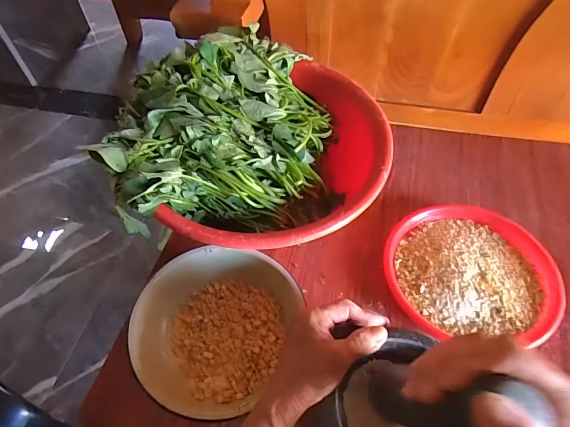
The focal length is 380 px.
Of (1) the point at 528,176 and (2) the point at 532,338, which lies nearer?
(2) the point at 532,338

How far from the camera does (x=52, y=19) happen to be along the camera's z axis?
143.8 cm

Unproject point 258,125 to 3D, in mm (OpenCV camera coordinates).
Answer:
(-36, -116, 493)

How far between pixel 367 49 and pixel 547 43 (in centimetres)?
30.5

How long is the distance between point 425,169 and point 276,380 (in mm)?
427

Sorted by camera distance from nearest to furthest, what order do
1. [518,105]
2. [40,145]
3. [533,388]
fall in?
[533,388], [518,105], [40,145]

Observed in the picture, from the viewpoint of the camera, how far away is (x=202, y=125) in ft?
1.481

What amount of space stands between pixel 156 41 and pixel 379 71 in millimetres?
1201

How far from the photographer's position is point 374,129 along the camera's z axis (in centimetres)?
52.3

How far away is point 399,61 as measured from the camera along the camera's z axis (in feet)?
2.667

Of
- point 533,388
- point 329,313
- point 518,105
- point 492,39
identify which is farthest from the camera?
point 518,105

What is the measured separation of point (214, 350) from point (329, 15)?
2.111ft

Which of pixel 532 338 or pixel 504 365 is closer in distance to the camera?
pixel 504 365

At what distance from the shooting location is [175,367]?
1.348ft

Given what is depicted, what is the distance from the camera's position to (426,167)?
2.021 feet

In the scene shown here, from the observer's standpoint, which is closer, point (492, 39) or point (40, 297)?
point (492, 39)

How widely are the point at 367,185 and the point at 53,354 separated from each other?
2.688 feet

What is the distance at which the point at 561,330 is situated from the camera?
469mm

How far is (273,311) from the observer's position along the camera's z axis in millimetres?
457

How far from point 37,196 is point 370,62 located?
997 mm

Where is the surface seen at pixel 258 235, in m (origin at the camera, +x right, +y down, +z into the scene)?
(-0.030, 0.025, 0.410)

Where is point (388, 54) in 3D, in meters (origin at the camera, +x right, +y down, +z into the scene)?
(0.215, -0.332, 0.801)

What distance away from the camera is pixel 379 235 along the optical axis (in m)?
0.542
